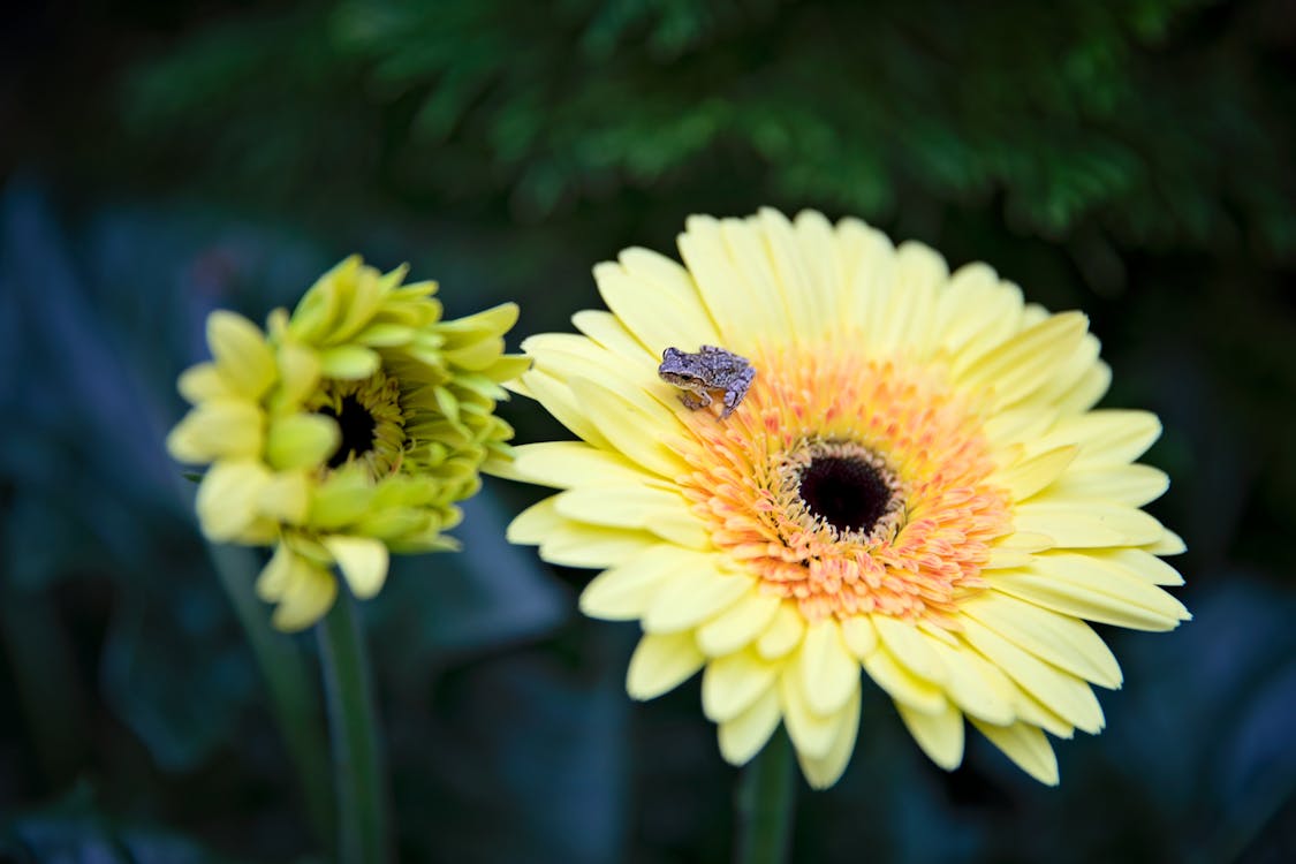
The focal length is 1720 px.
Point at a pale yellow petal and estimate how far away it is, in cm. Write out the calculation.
Location: (1091, 591)
Endpoints: (991, 573), (1190, 616)
Apparent size = sqrt((1190 - 991)^2 + (616 - 573)^2) = 204 px
Actual size ≈ 2.9 cm
Distance from the camera = focal length * actual size / apparent size = 1720 * 2.9 / 204 = 24.5 cm
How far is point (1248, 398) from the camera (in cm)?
40.5
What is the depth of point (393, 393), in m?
0.24
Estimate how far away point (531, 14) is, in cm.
37.8
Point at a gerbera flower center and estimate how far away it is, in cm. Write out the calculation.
Location: (851, 486)
Endpoints: (688, 422), (992, 540)
Apparent size = sqrt((992 - 688)^2 + (540 - 422)^2) = 326 px
Actual size ≈ 5.1 cm
Distance from the camera = focal length * actual size / apparent size = 1720 * 5.1 / 326 = 26.9 cm
